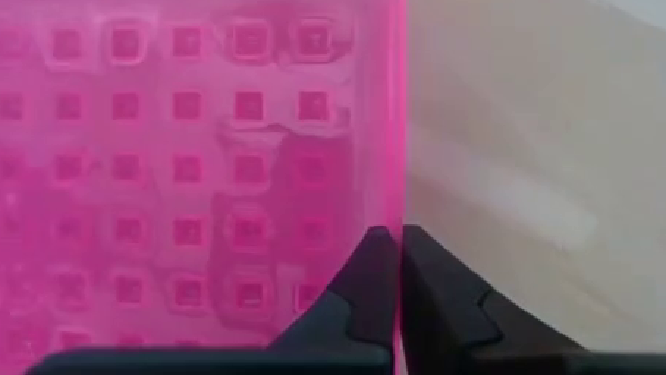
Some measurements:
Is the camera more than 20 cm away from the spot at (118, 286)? no
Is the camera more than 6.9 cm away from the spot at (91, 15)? yes
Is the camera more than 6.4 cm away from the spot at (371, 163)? yes
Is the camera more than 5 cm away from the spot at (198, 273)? yes
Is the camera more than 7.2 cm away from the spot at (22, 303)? yes
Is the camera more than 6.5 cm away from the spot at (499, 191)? yes
